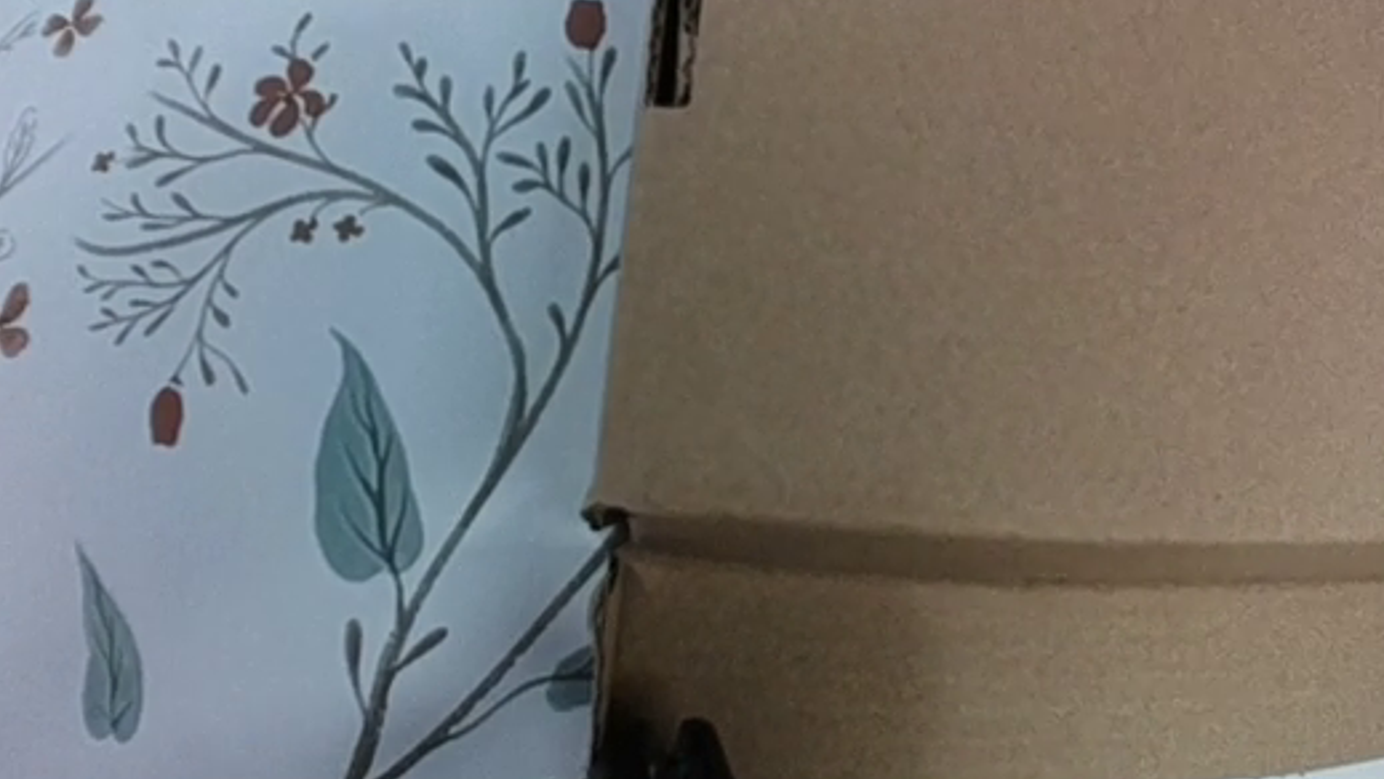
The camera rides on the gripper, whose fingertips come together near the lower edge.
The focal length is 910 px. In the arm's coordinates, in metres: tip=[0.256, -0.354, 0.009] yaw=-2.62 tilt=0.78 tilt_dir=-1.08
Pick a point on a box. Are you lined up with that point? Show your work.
Box: at (1065, 420)
Where the gripper would land if it went straight down: (665, 753)
Gap right in the picture ~ 0.037 m
Gap up in the picture ~ 0.034 m
Picture right, in the arm's axes = (cos(yaw), sin(yaw)) = (cos(-2.62), sin(-2.62)) = (-0.867, -0.498)
Picture up, in the arm's axes = (-sin(yaw), cos(yaw)) = (0.498, -0.867)
Move = gap right * picture right + gap up * picture up = 0.037 * (-0.867, -0.498) + 0.034 * (0.498, -0.867) = (-0.015, -0.048) m
Goal = tip + move = (0.256, -0.354) + (-0.015, -0.048) = (0.241, -0.402) m
Length of the move = sqrt((-0.015)**2 + (-0.048)**2) = 0.050 m
Lined up (within 0.02 m)? 0.050 >= 0.02, so no
